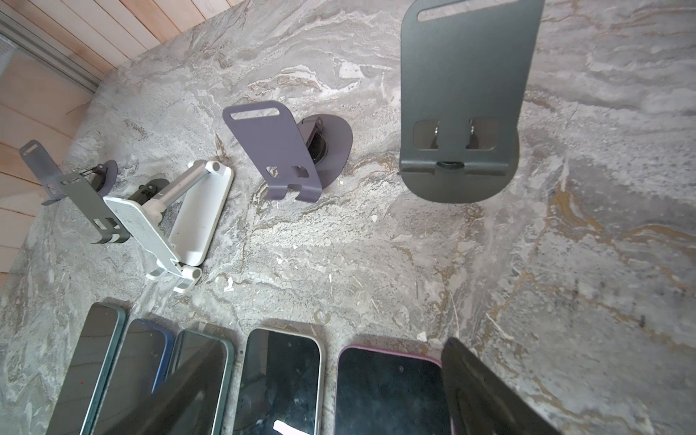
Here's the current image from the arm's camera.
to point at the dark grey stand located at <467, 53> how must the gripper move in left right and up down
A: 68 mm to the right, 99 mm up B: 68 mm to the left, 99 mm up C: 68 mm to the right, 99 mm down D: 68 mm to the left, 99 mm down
A
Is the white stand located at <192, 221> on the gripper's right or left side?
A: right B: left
B
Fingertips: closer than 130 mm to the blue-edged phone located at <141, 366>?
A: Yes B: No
B
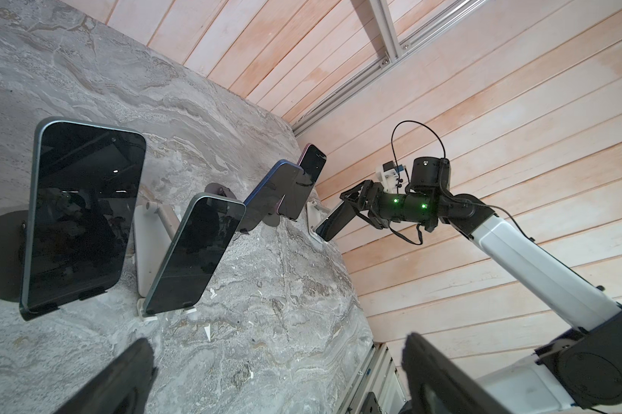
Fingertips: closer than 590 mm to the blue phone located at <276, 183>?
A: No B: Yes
B
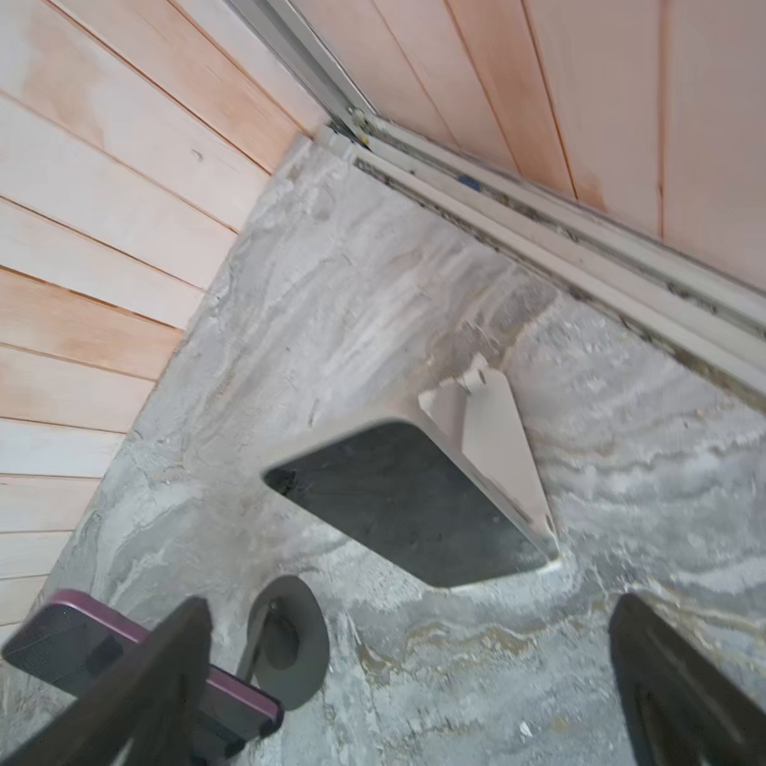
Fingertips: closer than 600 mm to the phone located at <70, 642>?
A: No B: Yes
B
